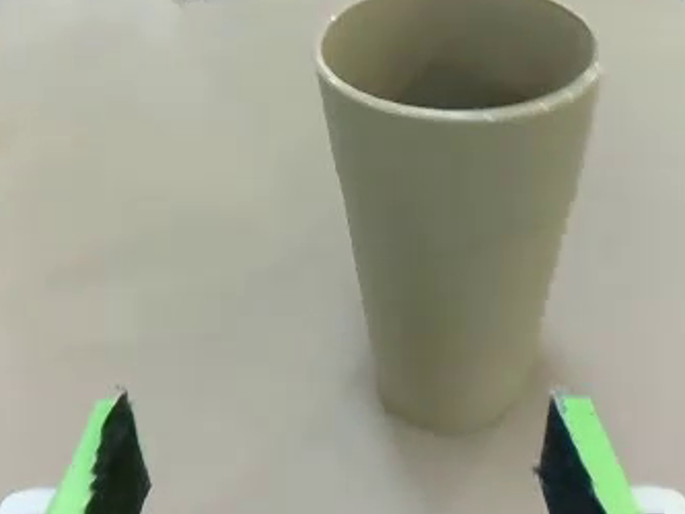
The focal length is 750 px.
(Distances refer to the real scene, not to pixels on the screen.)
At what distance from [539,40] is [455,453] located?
162mm

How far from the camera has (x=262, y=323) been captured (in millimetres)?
350

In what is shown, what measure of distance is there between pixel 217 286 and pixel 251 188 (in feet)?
0.252

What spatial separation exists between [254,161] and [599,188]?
0.662 feet

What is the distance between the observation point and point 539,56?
0.237 m

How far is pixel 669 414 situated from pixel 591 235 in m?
0.113

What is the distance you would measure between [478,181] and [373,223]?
4.2cm

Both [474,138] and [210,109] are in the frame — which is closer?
[474,138]

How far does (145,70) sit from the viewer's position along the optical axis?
535mm

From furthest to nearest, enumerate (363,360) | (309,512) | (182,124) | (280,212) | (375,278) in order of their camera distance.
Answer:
(182,124) > (280,212) > (363,360) > (309,512) > (375,278)

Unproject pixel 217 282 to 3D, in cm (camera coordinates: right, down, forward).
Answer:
(-6.3, 1.3, 37.1)

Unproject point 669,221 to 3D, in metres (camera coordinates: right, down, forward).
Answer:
(0.175, -0.017, 0.375)

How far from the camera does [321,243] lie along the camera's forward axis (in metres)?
0.386

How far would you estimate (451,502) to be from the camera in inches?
10.87

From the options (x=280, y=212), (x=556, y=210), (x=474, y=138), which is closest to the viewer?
(x=474, y=138)

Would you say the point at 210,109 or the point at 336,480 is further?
the point at 210,109

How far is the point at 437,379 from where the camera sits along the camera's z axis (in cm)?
27.1

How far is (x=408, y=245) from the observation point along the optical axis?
0.221m

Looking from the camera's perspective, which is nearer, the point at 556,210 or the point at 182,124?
the point at 556,210

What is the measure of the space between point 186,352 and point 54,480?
85mm

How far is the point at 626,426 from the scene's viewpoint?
0.956 feet

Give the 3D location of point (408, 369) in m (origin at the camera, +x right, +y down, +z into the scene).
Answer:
(0.024, 0.042, 0.275)

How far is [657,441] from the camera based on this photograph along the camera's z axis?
0.933 ft
